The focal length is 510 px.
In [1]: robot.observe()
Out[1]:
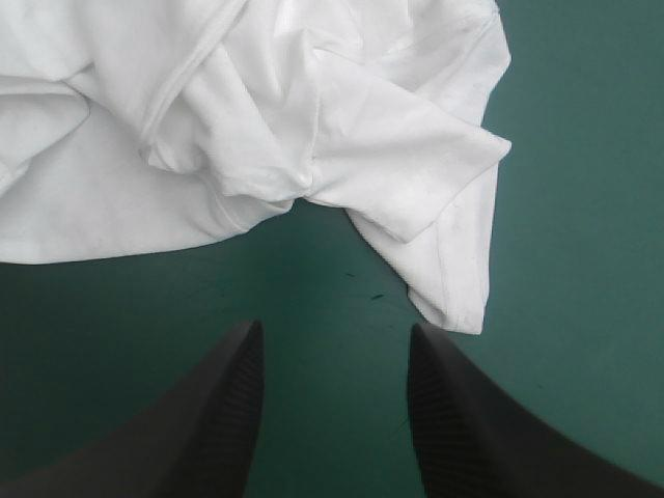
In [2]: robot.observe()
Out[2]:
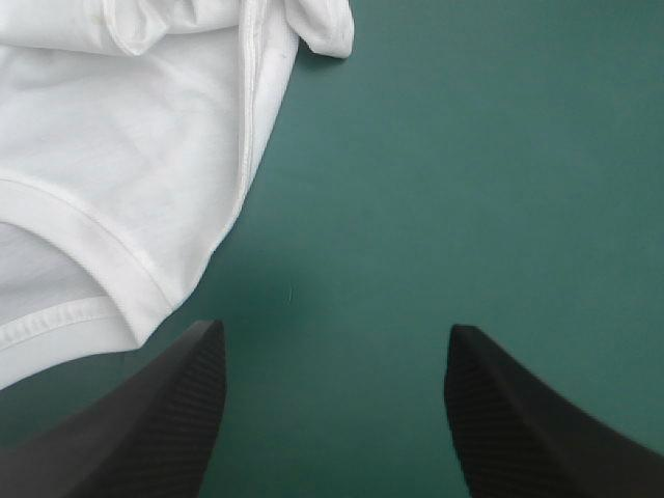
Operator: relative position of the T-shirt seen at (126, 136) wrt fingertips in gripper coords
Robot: 4.0 inches to the left; 1.0 inches up; 5.8 inches forward
